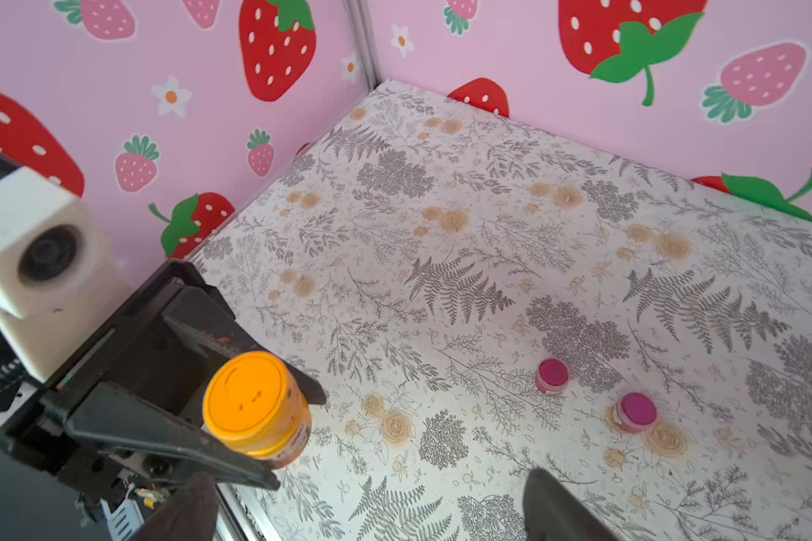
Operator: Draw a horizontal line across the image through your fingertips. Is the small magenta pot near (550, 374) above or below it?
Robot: Above.
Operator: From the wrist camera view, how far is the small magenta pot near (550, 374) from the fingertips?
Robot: 15.3 in.
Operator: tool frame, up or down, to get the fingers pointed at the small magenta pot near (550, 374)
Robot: Down.
